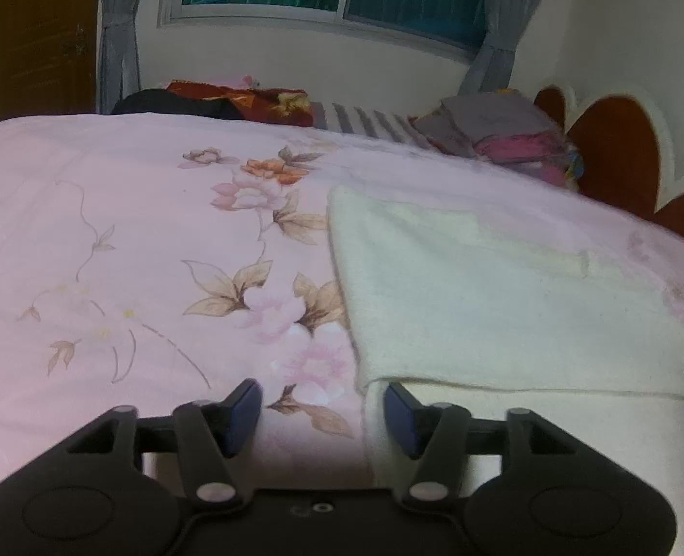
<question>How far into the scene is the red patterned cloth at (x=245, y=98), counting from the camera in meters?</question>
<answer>It's about 1.137 m away.</answer>
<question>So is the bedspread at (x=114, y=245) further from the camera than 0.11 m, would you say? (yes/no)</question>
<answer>yes</answer>
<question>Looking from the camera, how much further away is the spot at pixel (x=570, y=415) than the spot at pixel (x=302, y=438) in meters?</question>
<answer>0.032 m more distance.</answer>
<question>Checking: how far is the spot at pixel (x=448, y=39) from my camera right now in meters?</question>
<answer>It's roughly 1.538 m from the lens.</answer>
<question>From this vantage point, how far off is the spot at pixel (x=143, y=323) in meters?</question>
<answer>The spot at pixel (x=143, y=323) sits about 0.158 m away.</answer>
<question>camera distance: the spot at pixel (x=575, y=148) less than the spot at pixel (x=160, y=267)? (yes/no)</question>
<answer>no</answer>
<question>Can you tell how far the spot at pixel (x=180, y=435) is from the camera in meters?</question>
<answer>It's 0.078 m away.</answer>
